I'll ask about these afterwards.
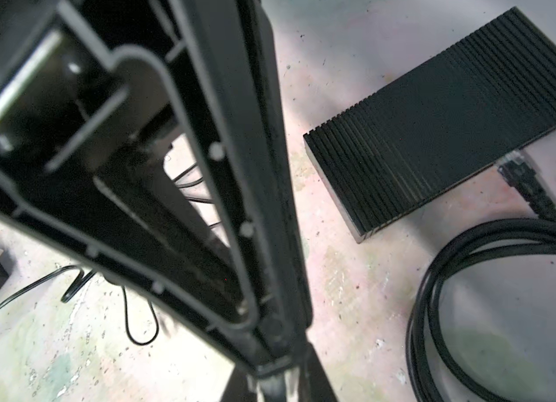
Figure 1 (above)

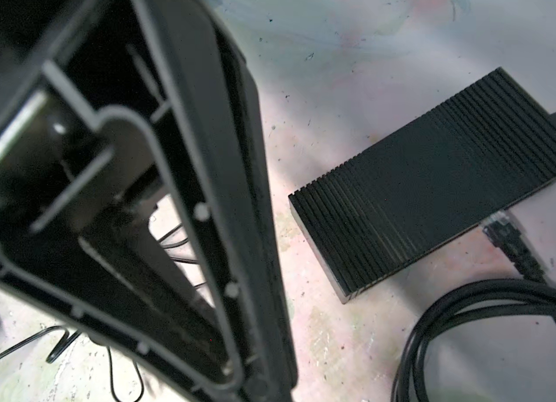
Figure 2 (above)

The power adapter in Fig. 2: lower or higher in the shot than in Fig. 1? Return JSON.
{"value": "lower"}

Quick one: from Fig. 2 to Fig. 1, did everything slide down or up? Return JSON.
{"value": "up"}

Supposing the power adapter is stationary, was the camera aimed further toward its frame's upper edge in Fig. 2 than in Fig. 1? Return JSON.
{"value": "yes"}

